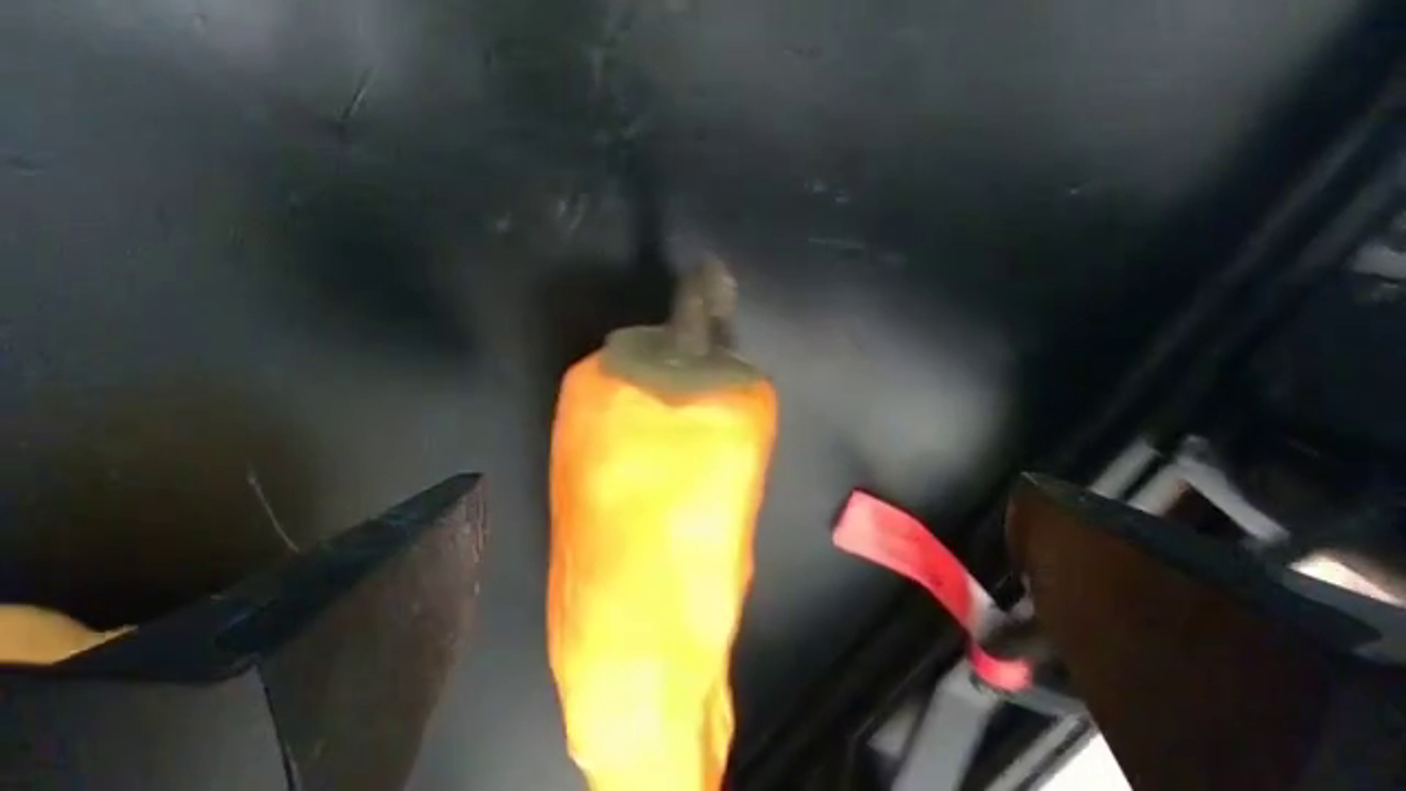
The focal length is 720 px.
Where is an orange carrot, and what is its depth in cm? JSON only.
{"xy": [655, 559], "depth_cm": 11.8}
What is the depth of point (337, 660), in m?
0.07
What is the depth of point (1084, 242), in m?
0.14
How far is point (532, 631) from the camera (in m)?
0.17
